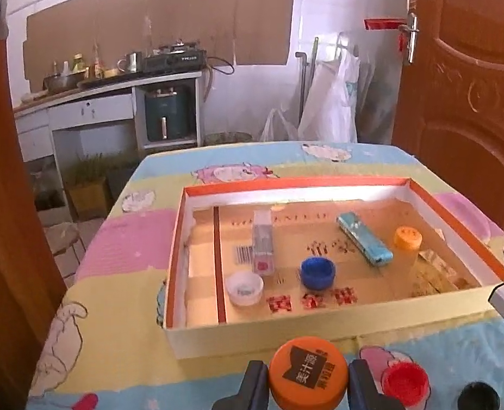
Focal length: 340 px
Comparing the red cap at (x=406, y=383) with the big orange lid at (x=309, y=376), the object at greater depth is the red cap.
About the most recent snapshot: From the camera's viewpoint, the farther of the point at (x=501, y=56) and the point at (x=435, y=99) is the point at (x=435, y=99).
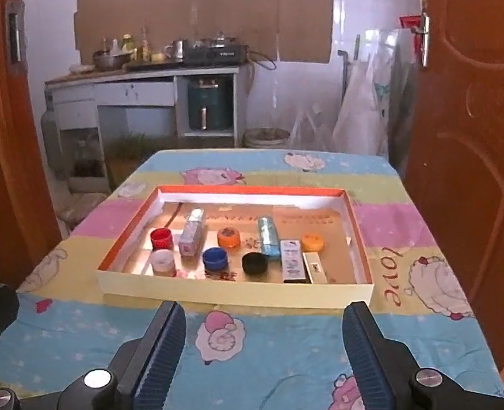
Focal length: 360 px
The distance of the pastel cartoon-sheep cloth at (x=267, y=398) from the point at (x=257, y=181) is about 43.9 centimetres.
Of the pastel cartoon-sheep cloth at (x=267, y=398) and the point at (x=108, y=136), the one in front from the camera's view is the pastel cartoon-sheep cloth at (x=267, y=398).
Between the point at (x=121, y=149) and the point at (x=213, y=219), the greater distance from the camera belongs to the point at (x=121, y=149).
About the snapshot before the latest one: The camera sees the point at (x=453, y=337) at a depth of 21.4 centimetres.
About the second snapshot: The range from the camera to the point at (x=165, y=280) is 35.5 centimetres.
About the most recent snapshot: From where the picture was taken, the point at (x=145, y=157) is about 205.5 centimetres away.
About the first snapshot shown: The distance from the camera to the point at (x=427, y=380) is 17.3 centimetres.
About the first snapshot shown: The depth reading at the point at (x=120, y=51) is 188.4 centimetres.
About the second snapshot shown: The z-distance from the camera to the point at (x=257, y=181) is 65.0 centimetres.
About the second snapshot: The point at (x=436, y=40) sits 89.5 centimetres from the camera.
